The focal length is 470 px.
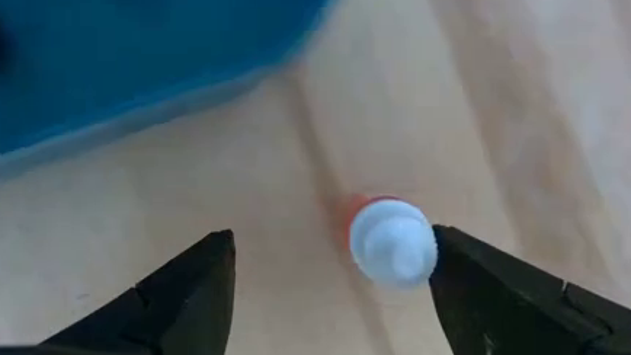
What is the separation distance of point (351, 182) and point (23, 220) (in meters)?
0.091

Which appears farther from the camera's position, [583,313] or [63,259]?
[63,259]

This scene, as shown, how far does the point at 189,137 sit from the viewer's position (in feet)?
0.418

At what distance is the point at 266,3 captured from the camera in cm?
12.7

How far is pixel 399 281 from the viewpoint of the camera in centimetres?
8.6

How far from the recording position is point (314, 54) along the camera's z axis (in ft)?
0.422

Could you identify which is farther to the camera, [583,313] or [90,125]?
[90,125]

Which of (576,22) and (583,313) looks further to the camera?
(576,22)

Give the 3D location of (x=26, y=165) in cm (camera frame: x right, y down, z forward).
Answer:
(-8.0, -0.3, 12.5)

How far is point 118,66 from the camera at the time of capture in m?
0.125

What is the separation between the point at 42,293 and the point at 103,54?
0.068 meters

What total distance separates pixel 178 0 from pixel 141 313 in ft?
0.300

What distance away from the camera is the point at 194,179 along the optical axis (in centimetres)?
12.8

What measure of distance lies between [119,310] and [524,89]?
11.6 centimetres

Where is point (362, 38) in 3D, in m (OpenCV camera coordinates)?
(0.013, -0.038, 0.129)

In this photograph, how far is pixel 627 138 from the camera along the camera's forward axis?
0.134m

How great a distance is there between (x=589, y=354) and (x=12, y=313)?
0.446 feet

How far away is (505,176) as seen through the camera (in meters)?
0.133

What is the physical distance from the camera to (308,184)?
0.426ft

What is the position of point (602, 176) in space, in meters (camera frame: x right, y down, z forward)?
(0.079, 0.000, 0.134)

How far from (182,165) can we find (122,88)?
2.7cm
